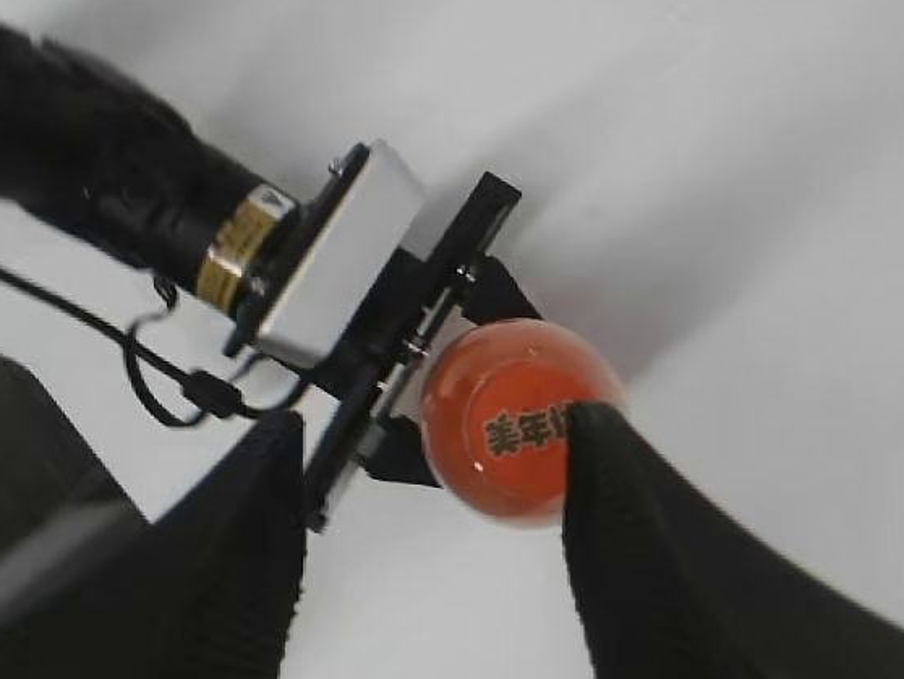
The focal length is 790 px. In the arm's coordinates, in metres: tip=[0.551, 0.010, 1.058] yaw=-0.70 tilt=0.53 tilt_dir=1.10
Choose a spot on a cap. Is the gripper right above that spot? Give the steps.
Cap: at (512, 423)
Going straight down, the gripper lands at: (467, 435)
Gap right in the picture ≈ 0.009 m
Gap up in the picture ≈ 0.003 m
Picture right, in the arm's axes = (cos(yaw), sin(yaw)) = (cos(-0.70), sin(-0.70)) = (0.765, -0.644)
Picture up, in the arm's axes = (-sin(yaw), cos(yaw)) = (0.644, 0.765)
Move = gap right × picture right + gap up × picture up = 0.009 × (0.765, -0.644) + 0.003 × (0.644, 0.765) = (0.009, -0.004) m
New position = tip + move = (0.551, 0.010) + (0.009, -0.004) = (0.560, 0.006) m
Distance to move = √(0.009² + (-0.004)²) = 0.010 m
Lined up (within 0.02 m)? 0.010 < 0.02, so yes
